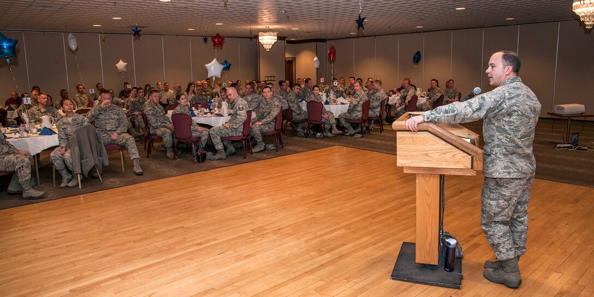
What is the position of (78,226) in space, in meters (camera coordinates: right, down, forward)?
(-2.45, 0.88, 4.90)

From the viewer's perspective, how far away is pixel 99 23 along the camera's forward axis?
12.5 m

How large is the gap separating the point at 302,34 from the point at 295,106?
8.14 meters

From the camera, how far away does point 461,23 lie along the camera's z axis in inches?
567

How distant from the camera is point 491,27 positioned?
15500mm

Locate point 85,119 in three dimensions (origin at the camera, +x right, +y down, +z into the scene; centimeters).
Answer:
(-343, -47, 708)

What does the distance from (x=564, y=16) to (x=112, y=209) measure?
13.2 meters

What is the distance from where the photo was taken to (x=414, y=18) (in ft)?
41.1

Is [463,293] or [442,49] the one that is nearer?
[463,293]

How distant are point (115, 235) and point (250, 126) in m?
4.44

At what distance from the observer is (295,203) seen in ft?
18.2

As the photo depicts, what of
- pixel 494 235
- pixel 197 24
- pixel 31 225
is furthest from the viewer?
pixel 197 24

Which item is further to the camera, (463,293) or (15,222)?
(15,222)

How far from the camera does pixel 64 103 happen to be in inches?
267

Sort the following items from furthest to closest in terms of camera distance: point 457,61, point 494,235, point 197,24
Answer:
point 457,61, point 197,24, point 494,235

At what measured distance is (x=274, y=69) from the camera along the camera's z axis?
67.2ft

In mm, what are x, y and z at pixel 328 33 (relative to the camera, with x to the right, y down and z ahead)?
(1318, -4826, 18328)

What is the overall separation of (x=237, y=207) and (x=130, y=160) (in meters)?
3.86

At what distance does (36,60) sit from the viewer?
14.6 metres

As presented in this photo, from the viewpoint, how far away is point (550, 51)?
14141 mm

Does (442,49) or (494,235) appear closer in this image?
(494,235)

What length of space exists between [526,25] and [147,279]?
49.3 feet

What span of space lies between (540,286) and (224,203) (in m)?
3.65
